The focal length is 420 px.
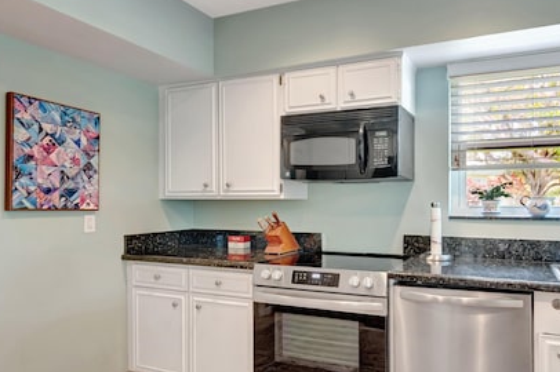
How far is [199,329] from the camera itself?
271cm

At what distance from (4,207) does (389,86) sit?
86.9 inches

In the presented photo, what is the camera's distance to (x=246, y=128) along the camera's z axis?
2.97 metres

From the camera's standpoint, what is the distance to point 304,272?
230 cm

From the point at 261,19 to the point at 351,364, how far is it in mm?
2208

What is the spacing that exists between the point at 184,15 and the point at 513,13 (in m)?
1.97

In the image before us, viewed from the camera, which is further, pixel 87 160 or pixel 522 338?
pixel 87 160

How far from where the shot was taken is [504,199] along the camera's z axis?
2.48 m

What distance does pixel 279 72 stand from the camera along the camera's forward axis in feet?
9.33

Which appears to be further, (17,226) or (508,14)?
(17,226)

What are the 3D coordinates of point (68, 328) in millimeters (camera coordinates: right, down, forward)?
(-1276, 880, 2725)

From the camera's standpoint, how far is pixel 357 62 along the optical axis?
2.54m

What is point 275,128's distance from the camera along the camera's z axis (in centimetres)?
284

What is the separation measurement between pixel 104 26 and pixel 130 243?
1.46m

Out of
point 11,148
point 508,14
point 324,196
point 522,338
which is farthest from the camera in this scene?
point 324,196

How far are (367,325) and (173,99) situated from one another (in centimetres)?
221

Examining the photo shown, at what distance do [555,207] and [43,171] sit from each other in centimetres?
302

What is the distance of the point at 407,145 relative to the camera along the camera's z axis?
2561 millimetres

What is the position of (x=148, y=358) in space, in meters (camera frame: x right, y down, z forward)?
(-0.88, 1.18, 2.95)

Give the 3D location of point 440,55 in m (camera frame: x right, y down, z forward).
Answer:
(0.97, -0.78, 2.45)

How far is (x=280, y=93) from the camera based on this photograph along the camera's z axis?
283cm

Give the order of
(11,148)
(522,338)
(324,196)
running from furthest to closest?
1. (324,196)
2. (11,148)
3. (522,338)

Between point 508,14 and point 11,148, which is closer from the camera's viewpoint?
point 508,14
